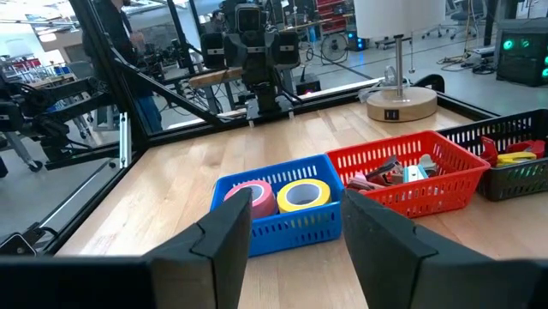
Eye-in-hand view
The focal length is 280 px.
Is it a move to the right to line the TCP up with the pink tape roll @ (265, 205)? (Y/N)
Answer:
N.
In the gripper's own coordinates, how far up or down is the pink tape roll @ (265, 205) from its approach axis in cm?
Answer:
Down by 11.3 cm.
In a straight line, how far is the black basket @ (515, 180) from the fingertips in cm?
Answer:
30.9 cm.
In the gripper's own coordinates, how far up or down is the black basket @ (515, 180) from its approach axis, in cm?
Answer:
Down by 7.4 cm.
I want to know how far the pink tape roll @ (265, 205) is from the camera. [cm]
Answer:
32.3 cm.
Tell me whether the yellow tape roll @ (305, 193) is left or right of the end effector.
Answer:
Right.
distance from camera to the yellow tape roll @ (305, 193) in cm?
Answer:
32.6 cm.
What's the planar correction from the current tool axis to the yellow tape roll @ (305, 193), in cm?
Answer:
Right by 2.7 cm, down by 10.2 cm.
